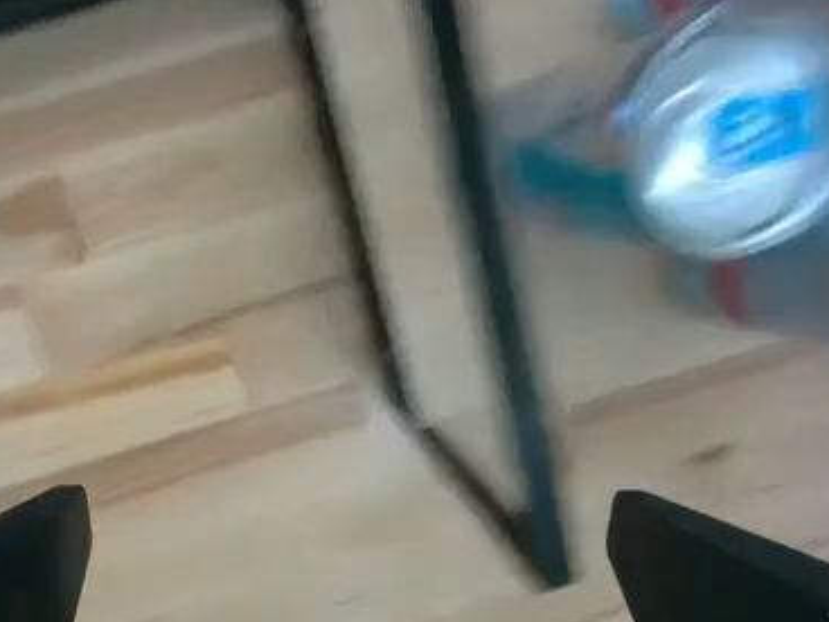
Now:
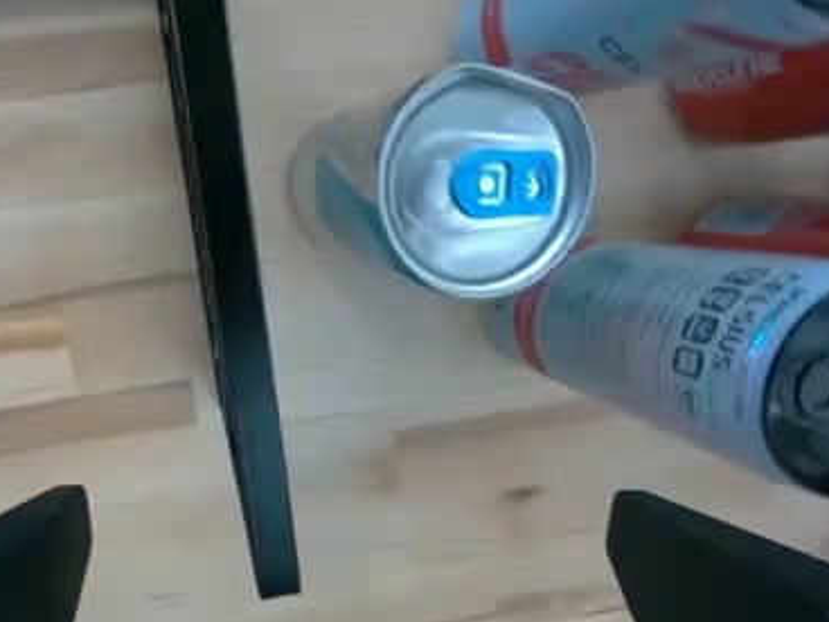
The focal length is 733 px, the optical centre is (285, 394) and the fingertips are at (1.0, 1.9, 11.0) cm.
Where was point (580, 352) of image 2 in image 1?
[811, 295]
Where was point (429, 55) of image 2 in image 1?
[584, 16]
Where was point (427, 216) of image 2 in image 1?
[680, 176]
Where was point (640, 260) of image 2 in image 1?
out of view
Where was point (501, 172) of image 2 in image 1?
[759, 116]
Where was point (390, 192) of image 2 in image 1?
[636, 156]
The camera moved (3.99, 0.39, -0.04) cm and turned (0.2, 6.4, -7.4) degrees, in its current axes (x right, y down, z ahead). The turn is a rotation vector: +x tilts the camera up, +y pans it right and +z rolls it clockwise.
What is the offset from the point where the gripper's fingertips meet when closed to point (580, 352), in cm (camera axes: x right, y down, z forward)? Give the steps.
Match in image 1: (811, 295)
Lens distortion: small
Without the rotation = (811, 295) rotated by (-0.2, -6.4, 7.4) degrees = (703, 363)
Disparity in x = 703 - 580 = 123 px
Pixels from centre = 703 - 285 = 418 px
Depth = (focal length · move right - pixels from centre · move ahead) / disparity = (733 · 3.99 - 418 · (-0.04)) / 123 = (2924.67 - (-16.72)) / 123 = 2941.39 / 123 = 23.9 cm
Right of the camera = (x - centre x) · depth / focal length = (580 - 285) · 23.9 / 733 = 9.6 cm
Down from the camera = (y - centre y) · depth / focal length = (352 - 394) · 23.9 / 733 = -1.4 cm
From the fingertips = (right, down, depth) - fingertips = (9.6, -1.4, 23.9) - (1.0, 1.9, 11.0) = (8.6, -3.3, 12.9) cm
Between the fingers? no
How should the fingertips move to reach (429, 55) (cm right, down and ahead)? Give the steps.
Match in image 1: (584, 16)
Lens distortion: small
Without the rotation = (584, 16) rotated by (-0.2, -6.4, 7.4) degrees = (535, 69)
Disparity in x = 535 - 429 = 106 px
Pixels from centre = 535 - 285 = 250 px
Depth = (focal length · move right - pixels from centre · move ahead) / disparity = (733 · 3.99 - 250 · (-0.04)) / 106 = (2924.67 - (-10)) / 106 = 2934.67 / 106 = 27.7 cm
Right of the camera = (x - centre x) · depth / focal length = (429 - 285) · 27.7 / 733 = 5.4 cm
Down from the camera = (y - centre y) · depth / focal length = (55 - 394) · 27.7 / 733 = -12.8 cm
From the fingertips = (right, down, depth) - fingertips = (5.4, -12.8, 27.7) - (1.0, 1.9, 11.0) = (4.4, -14.7, 16.7) cm
Between the fingers? no
